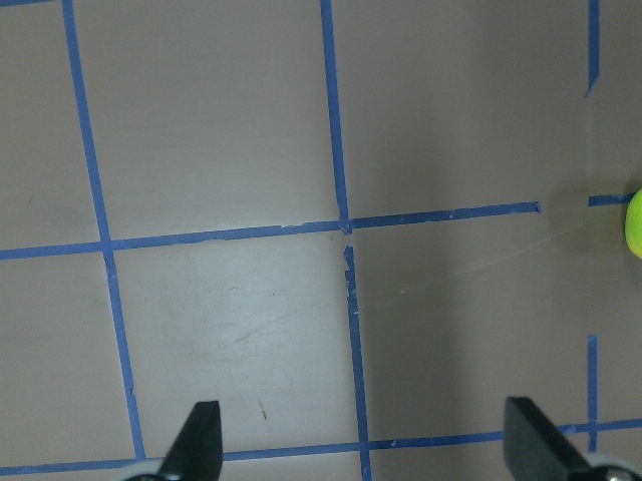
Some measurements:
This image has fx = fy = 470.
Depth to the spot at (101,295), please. 473 millimetres
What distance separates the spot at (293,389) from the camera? 486 millimetres
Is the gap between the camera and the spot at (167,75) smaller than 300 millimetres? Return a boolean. false
